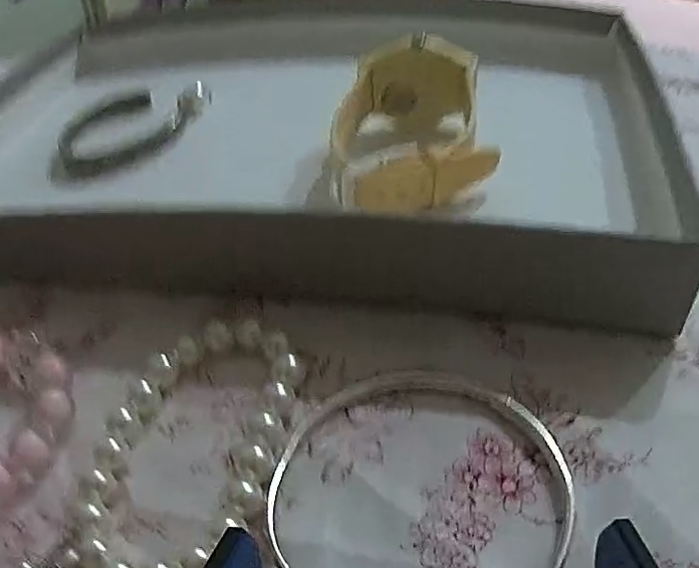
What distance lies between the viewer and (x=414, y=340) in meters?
0.170

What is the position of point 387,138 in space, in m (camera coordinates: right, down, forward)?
(0.014, -0.060, 0.252)

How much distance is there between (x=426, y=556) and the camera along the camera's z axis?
0.123m

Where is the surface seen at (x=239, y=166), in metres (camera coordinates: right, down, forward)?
(-0.045, -0.049, 0.250)

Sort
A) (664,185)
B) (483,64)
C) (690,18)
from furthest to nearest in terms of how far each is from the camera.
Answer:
(690,18) → (483,64) → (664,185)

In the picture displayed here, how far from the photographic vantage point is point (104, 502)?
142 mm

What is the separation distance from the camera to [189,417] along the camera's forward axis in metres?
0.159

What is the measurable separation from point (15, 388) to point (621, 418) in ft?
0.585

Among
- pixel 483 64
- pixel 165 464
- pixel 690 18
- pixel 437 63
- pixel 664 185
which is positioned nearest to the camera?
pixel 165 464

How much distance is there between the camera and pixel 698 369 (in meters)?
0.152

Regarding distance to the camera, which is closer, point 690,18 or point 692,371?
point 692,371

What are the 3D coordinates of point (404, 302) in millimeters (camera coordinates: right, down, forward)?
(15, 5, 175)

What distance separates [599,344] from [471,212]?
0.068 m

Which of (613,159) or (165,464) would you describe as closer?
(165,464)

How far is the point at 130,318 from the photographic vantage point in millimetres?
190

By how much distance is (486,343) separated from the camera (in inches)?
6.57

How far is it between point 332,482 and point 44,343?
11.3cm

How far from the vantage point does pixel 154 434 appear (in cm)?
15.6

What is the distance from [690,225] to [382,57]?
13.2 centimetres

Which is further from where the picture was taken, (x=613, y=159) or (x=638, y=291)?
(x=613, y=159)

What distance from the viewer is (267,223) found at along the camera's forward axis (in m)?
0.164

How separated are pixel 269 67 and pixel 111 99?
3.40 inches

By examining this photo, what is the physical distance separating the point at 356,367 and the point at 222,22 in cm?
26.2
